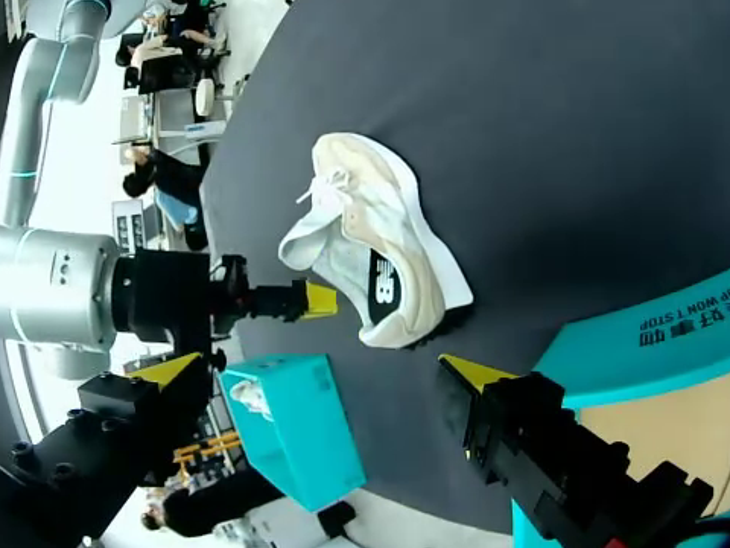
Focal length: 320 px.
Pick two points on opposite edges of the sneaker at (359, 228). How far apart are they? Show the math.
Actual span ≈ 19.9 cm
Opposite edges: (312, 181), (443, 312)
Span in pixels = √((443 − 312)² + (312 − 181)²) = 185 px
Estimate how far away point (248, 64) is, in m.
2.59
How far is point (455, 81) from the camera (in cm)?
29.2
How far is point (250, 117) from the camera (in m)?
0.73
